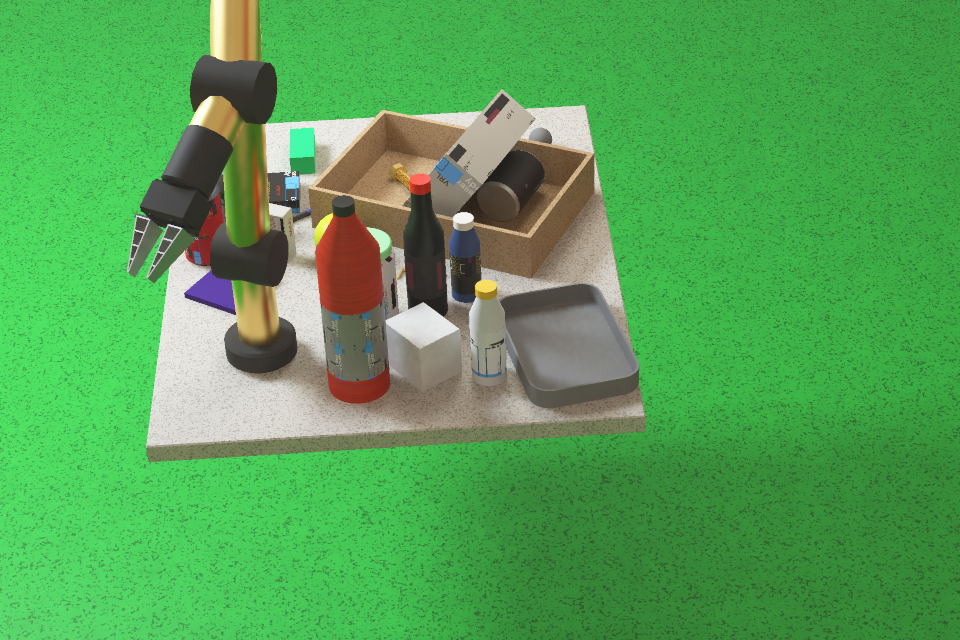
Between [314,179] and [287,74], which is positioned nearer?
[314,179]

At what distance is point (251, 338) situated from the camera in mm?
2795

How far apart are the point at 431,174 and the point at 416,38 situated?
2.193 m

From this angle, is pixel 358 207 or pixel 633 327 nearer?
pixel 358 207

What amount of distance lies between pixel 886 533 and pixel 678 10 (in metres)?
2.054

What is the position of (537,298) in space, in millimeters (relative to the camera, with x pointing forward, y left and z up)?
(2903, -86, 32)

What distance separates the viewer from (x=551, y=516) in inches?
141.80

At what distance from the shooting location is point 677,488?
3.652 metres

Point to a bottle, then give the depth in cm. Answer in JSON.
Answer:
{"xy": [464, 258], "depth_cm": 288.2}

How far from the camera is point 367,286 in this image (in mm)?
2636

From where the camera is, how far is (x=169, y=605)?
344.9 cm

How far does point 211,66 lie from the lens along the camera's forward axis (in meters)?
2.457

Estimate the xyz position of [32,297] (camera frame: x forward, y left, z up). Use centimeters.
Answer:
(422.2, 97.0, 4.9)

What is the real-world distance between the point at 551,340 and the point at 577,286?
0.365ft

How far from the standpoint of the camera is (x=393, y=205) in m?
3.016

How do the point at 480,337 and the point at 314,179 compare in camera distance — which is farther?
the point at 314,179

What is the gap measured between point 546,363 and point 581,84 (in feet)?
7.177

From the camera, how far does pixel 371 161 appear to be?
3238 millimetres

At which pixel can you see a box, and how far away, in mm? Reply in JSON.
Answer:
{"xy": [423, 346], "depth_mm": 2719}
